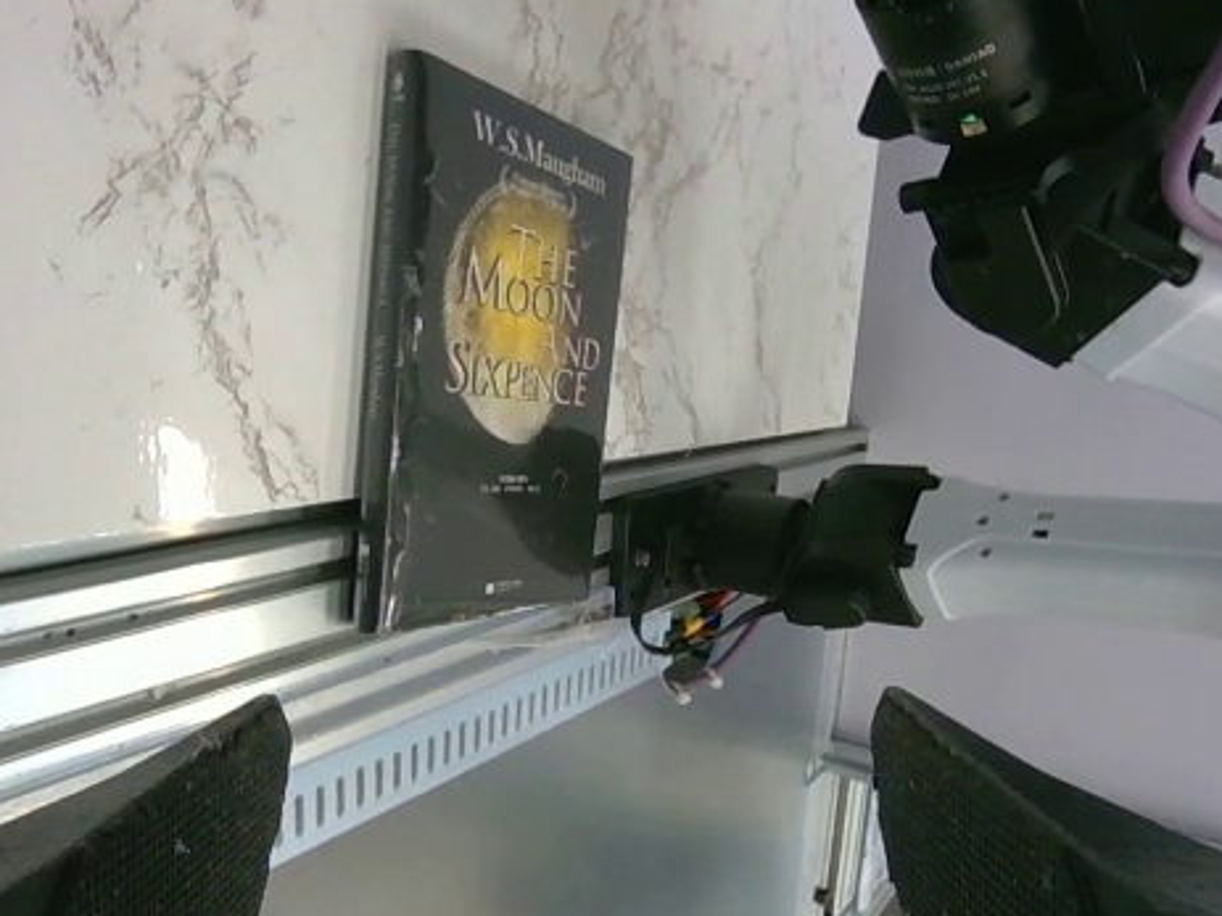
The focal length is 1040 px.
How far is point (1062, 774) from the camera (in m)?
0.846
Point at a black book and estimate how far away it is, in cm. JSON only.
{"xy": [502, 201], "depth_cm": 41.7}
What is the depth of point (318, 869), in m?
0.424
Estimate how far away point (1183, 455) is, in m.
0.755
